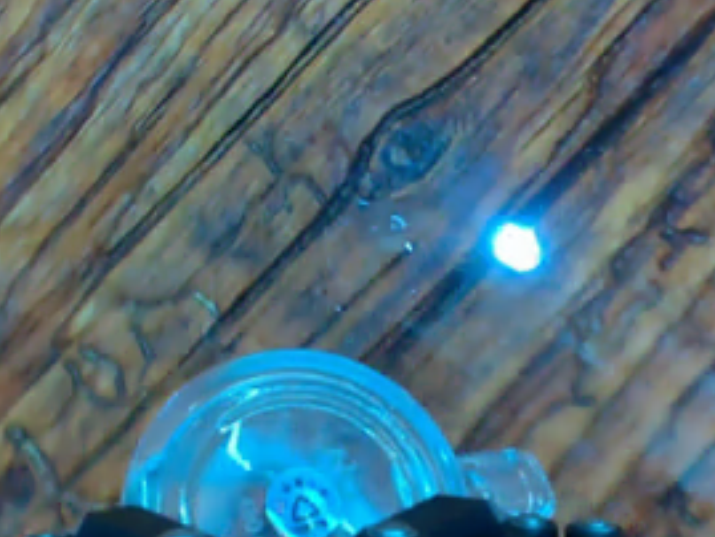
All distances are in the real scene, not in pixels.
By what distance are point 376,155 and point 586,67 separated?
82mm

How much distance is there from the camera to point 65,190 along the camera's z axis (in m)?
0.433

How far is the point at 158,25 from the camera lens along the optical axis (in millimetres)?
422

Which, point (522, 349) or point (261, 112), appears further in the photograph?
point (522, 349)

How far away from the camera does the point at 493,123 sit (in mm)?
440

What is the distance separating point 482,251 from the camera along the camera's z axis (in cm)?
45.2

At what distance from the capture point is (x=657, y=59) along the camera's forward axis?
1.441 ft

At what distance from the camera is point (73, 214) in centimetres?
43.5

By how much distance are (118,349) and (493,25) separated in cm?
18.3

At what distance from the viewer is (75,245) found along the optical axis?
438 millimetres

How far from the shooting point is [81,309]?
44.4 centimetres

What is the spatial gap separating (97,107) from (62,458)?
135 mm

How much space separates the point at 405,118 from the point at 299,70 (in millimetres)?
43

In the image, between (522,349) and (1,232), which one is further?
(522,349)

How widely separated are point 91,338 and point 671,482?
23.1 cm

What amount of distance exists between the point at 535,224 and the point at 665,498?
0.123 m

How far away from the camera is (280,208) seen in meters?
0.441

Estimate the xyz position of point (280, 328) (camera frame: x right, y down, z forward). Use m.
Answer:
(-0.029, 0.023, 0.452)

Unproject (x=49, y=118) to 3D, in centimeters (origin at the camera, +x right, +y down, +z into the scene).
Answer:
(-11.1, -5.4, 42.6)

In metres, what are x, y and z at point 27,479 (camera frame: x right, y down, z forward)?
(-0.126, 0.081, 0.458)
